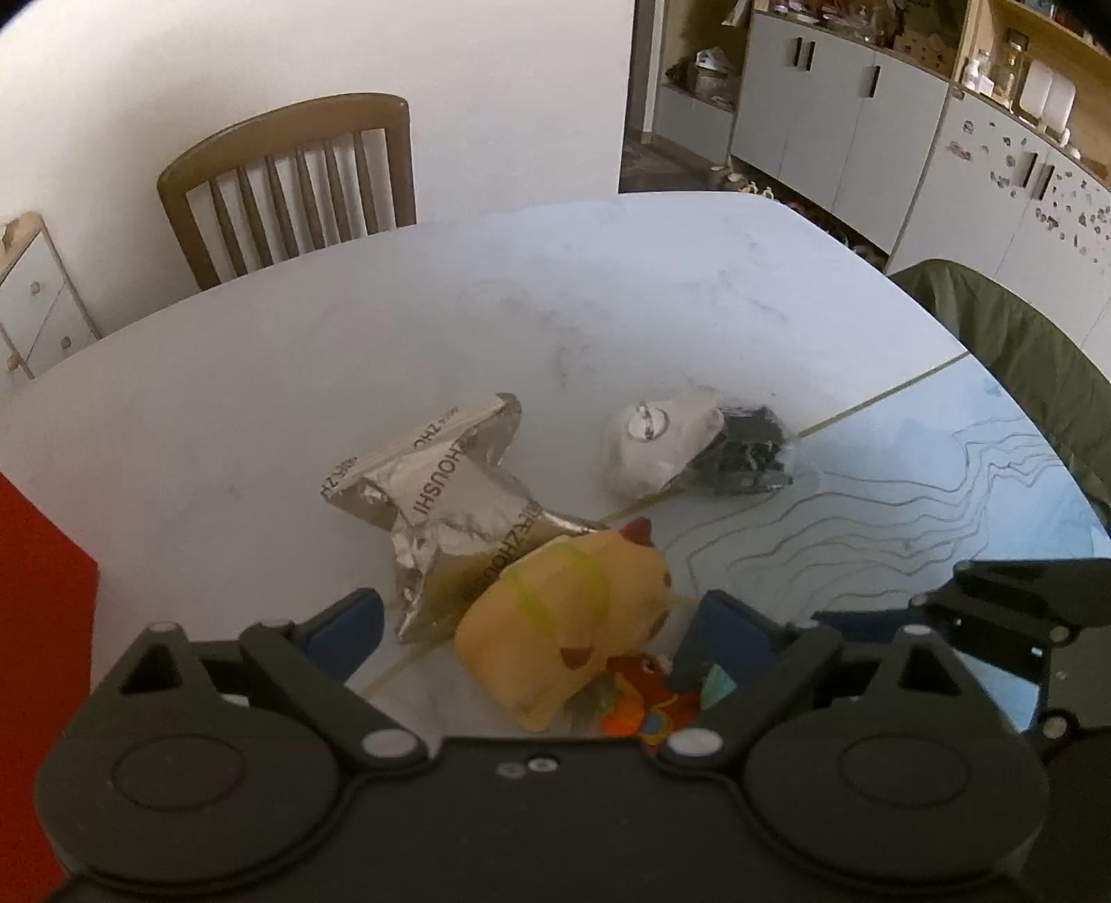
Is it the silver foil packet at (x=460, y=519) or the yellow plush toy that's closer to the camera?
yellow plush toy
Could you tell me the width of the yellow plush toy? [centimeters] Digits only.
4.2
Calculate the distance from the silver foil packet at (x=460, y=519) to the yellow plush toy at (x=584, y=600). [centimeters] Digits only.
5.4
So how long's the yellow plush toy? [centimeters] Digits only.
7.0
